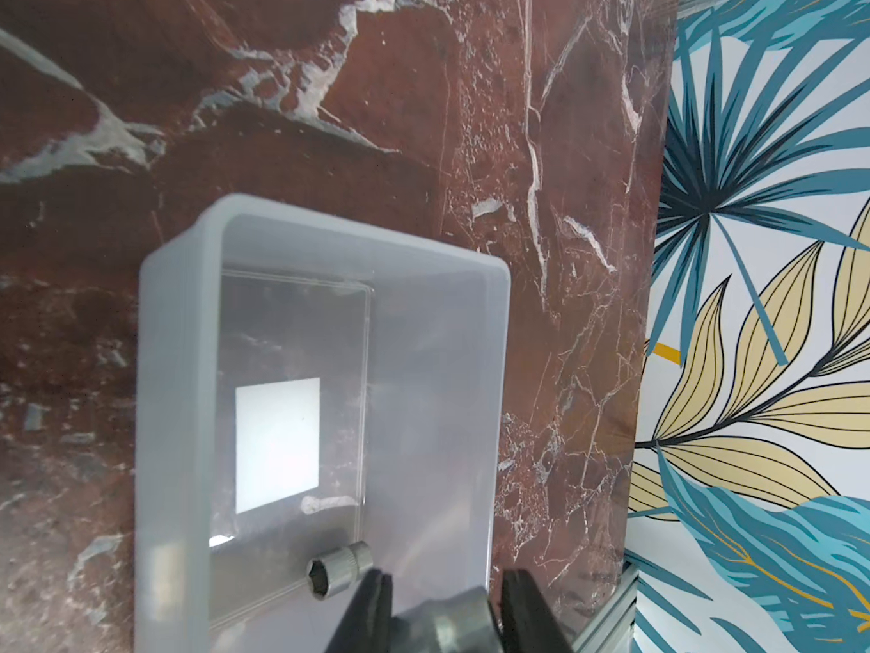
With a depth crop keeping only points farther than some threshold, which of the dull silver socket at (446, 645) or the smaller socket at (341, 568) could be kept while the other is removed?
the smaller socket
Considering only the smaller socket at (341, 568) and the dull silver socket at (446, 645), is the dull silver socket at (446, 645) in the foreground or the background?
the foreground
